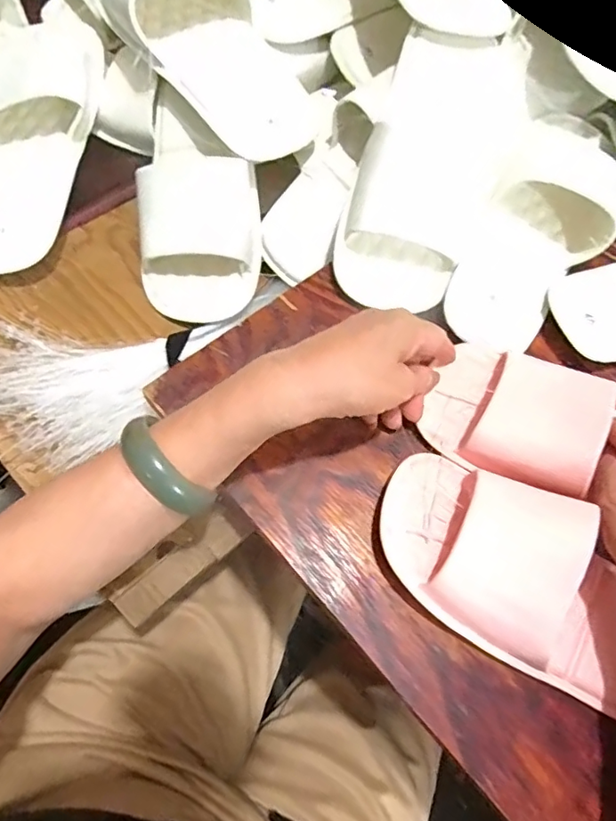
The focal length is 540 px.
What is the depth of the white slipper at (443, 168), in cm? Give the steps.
Opposite edges: (481, 39), (380, 308)
True size parallel to the image plane ~ 22.7 cm
Size in pixels = sqrt((481 - 380)**2 + (308 - 39)**2) = 287 px
Depth = focal length * true size / size in pixels = 540 * 22.7 / 287 = 42.7 cm
